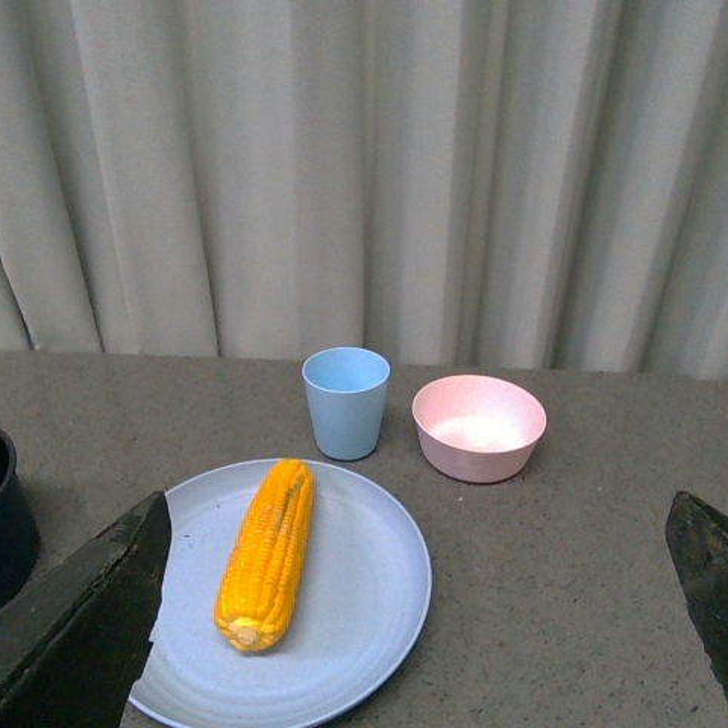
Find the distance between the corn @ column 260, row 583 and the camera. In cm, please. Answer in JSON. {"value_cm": 37.2}
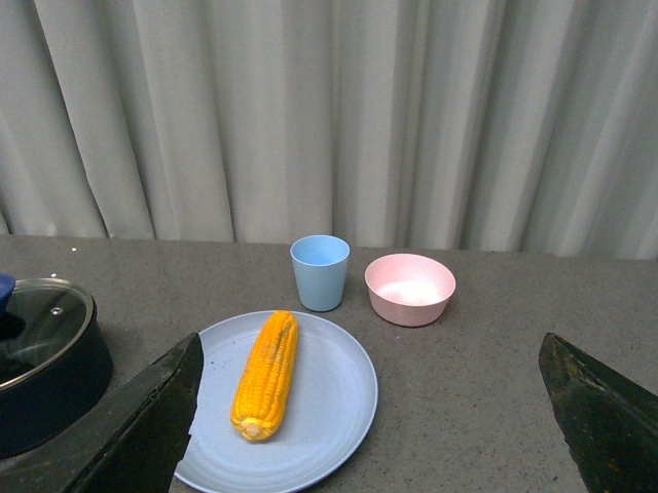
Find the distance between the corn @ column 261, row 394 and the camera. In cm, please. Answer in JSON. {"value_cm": 37.3}
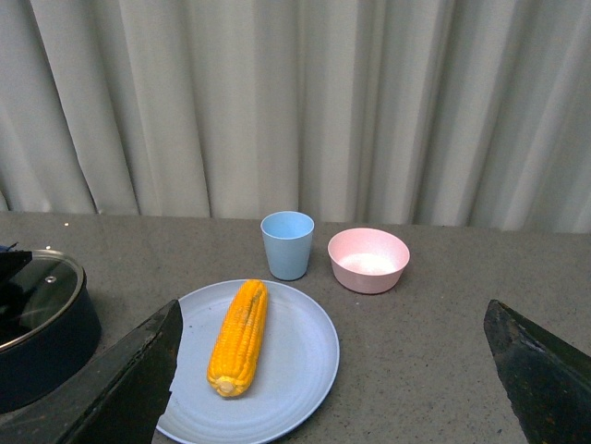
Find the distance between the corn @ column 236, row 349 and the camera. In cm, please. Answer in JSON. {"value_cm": 37.8}
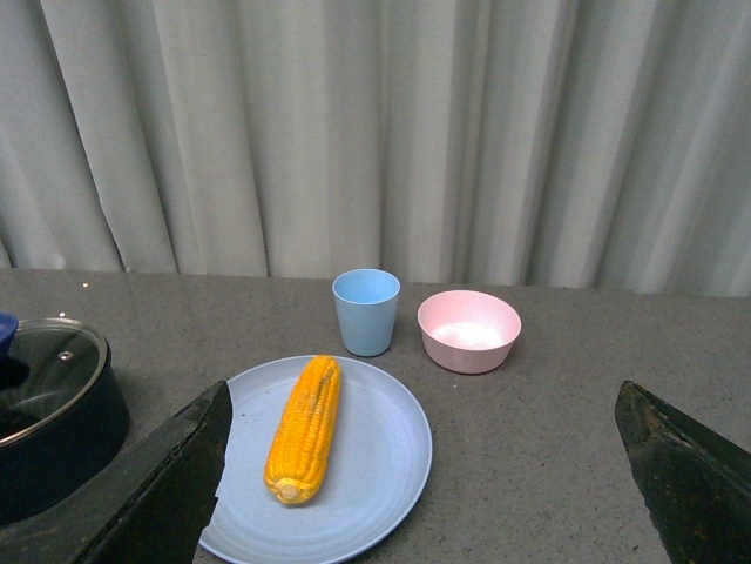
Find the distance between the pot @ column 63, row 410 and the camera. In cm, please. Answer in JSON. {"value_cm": 36.2}
